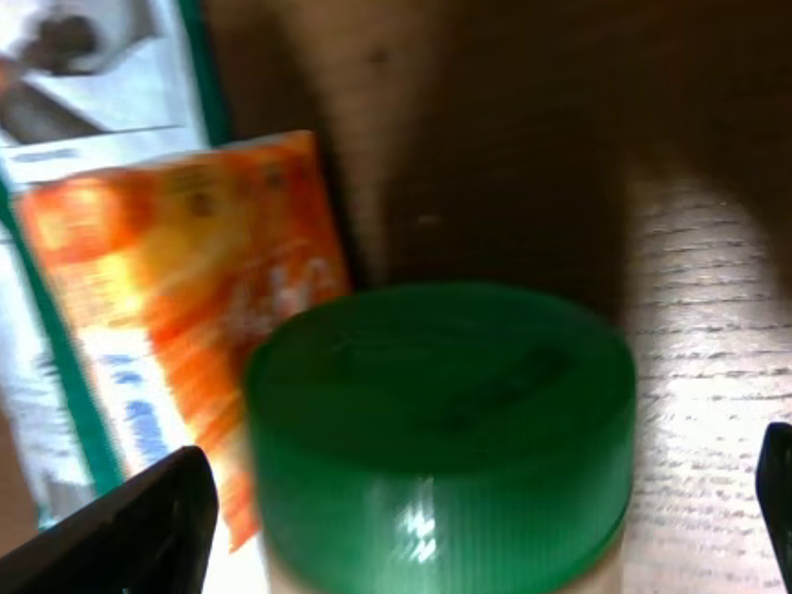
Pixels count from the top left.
### Would the green lid at (443, 393) need a longer hook than the barcoded Kimberly-Clark packet at (57, 83) to pull it in to the camera?
no

### Sliding the green lid at (443, 393) straight sideways in the image until it meets the barcoded Kimberly-Clark packet at (57, 83), which direction would it travel: right or left?
left

